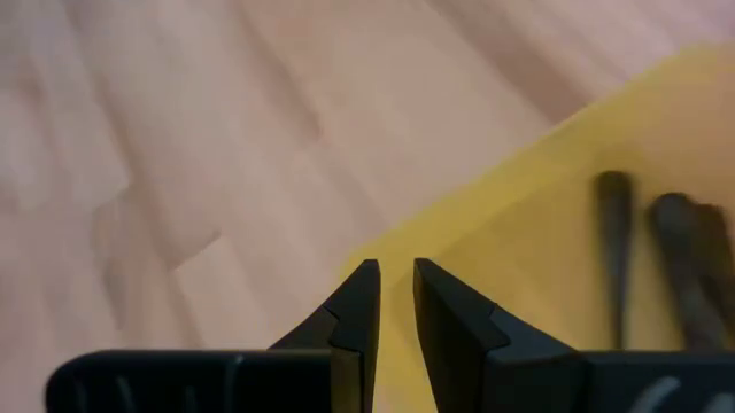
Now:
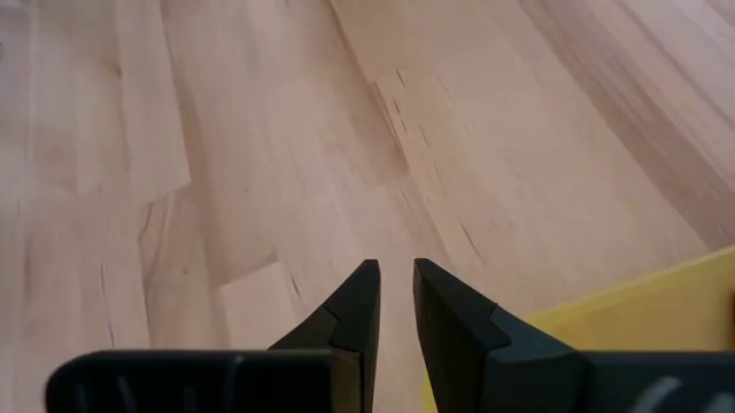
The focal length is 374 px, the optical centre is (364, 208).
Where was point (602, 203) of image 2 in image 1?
[490, 129]
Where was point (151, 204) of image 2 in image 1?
[96, 211]
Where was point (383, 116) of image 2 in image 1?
[295, 89]
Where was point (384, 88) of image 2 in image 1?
[292, 64]
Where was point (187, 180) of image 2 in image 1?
[126, 182]
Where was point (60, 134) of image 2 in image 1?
out of view
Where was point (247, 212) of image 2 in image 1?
[186, 199]
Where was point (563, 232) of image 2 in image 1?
[461, 160]
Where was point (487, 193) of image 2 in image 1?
[394, 139]
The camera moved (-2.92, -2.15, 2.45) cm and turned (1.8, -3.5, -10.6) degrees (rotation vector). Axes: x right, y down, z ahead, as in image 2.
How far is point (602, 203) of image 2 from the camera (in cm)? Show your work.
Match in image 1: (490, 129)
Lens distortion: small
With the camera's turn undone = (490, 129) rotated by (-1.8, 3.5, 10.6) degrees = (527, 166)
Shift in x = 527 - 602 = -75 px
Pixels from centre = 527 - 364 = 163 px
Depth = (focal length * move right - pixels from centre * move ahead) / shift = (374 * (-2.92) - 163 * 2.45) / (-75) = (-1092.08 - 399.35) / (-75) = -1491.43 / (-75) = 19.9 cm
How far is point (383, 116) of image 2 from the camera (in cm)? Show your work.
Match in image 1: (295, 89)
Lens distortion: small
With the camera's turn undone = (295, 89) rotated by (-1.8, 3.5, 10.6) degrees = (340, 94)
Shift in x = 340 - 383 = -43 px
Pixels from centre = 340 - 364 = -24 px
Depth = (focal length * move right - pixels from centre * move ahead) / shift = (374 * (-2.92) - (-24) * 2.45) / (-43) = (-1092.08 - (-58.8)) / (-43) = -1033.28 / (-43) = 24.0 cm
